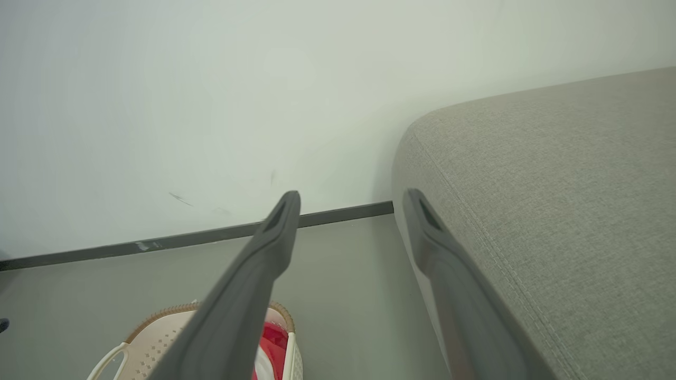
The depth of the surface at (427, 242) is 7.9 cm.
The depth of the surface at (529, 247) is 21.4 cm.
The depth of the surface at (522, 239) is 22.1 cm.
